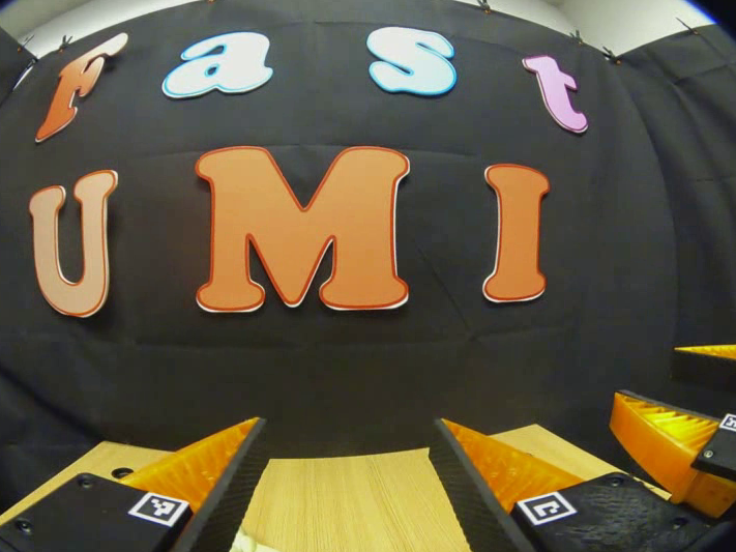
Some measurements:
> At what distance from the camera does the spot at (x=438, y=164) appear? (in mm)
approximately 630 mm
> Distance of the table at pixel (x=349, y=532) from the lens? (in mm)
approximately 432 mm
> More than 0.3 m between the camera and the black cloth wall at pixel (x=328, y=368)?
yes
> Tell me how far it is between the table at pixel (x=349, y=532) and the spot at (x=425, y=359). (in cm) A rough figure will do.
approximately 43 cm
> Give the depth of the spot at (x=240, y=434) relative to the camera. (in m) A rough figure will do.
approximately 0.12 m
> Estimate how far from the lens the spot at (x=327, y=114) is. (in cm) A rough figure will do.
approximately 59 cm
